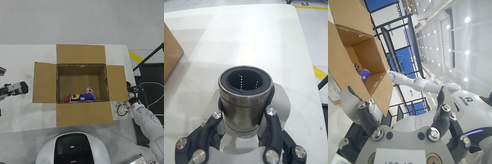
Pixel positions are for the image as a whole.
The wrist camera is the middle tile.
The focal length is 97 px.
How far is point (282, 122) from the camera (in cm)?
8.4
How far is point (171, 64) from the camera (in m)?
0.206
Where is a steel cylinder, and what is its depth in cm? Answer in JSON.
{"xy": [244, 92], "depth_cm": 8.0}
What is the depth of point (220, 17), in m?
0.295
